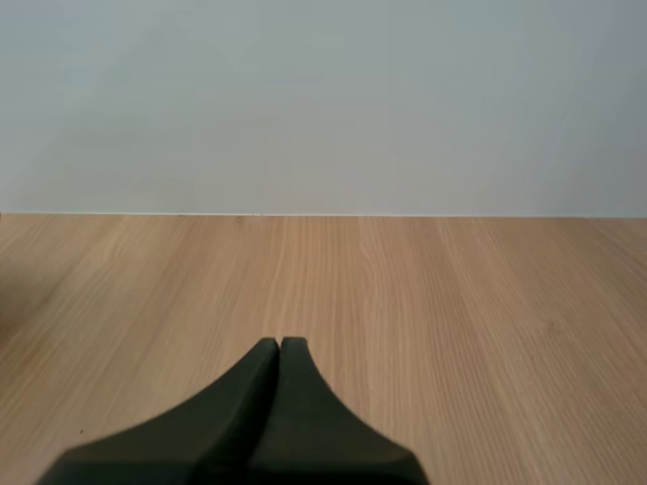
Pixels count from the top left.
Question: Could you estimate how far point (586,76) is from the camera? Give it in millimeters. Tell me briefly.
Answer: Seen from the camera, point (586,76) lies at a depth of 347 millimeters.

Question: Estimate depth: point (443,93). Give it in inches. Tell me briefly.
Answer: The estimated depth of point (443,93) from the camera is 14.1 inches.

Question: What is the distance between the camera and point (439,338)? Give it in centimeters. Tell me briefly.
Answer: Point (439,338) lies at roughly 28.9 centimeters from the camera.

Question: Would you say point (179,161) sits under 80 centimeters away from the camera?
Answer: Yes.

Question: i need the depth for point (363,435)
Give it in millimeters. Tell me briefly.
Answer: Looking through the camera, point (363,435) is about 61 millimeters away.

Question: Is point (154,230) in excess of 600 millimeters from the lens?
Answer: No.

